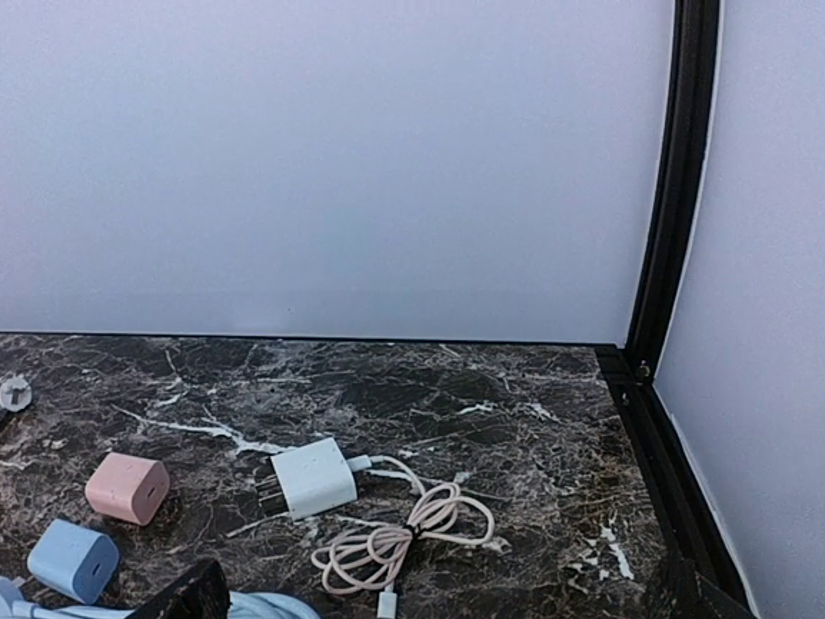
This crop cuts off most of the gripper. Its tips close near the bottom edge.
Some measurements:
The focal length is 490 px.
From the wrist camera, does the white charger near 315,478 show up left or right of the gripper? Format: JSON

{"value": "left"}

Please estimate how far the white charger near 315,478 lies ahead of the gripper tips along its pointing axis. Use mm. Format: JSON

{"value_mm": 149}

